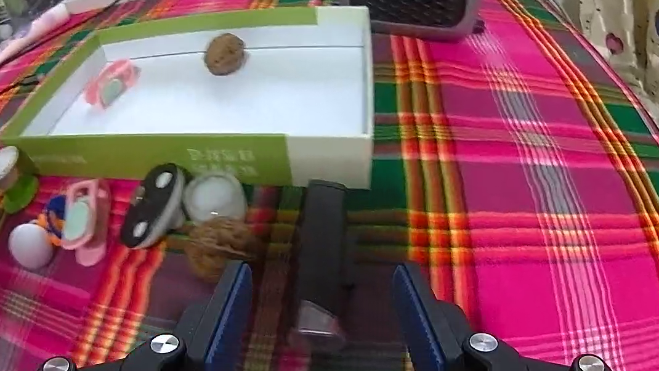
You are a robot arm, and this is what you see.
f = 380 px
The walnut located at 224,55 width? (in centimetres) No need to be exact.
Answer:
3 cm
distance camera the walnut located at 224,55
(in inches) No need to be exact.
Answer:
10 in
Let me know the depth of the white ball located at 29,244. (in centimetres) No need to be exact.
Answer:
15 cm
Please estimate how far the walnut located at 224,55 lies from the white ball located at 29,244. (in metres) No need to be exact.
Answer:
0.18 m
